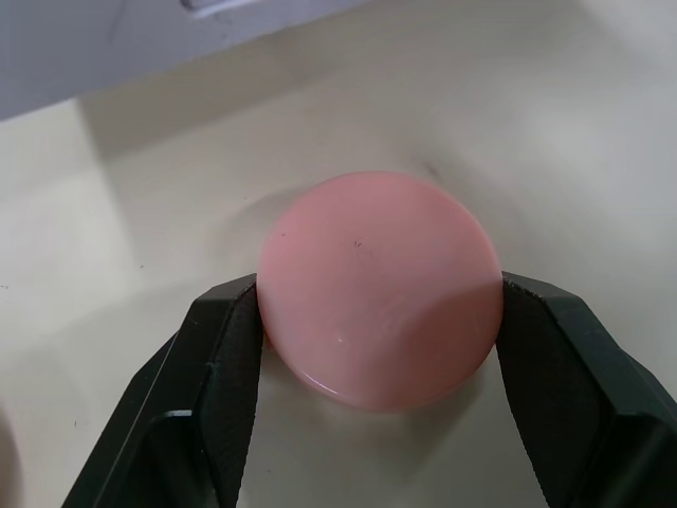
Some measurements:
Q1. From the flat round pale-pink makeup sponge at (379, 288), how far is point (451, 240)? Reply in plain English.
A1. Looks like 20 millimeters.

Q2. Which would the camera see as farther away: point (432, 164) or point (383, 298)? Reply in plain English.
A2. The more distant is point (432, 164).

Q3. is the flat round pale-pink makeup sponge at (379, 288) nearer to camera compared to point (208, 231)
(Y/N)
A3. Y

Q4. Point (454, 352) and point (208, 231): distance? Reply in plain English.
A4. Looks like 71 millimeters.

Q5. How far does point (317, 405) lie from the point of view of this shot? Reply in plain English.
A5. About 93 millimeters from the camera.

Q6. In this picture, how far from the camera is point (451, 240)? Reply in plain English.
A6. Its depth is about 92 millimeters.

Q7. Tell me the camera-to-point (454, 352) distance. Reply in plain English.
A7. Maybe 85 millimeters.

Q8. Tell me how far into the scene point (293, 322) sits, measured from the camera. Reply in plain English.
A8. It's 87 millimeters away.

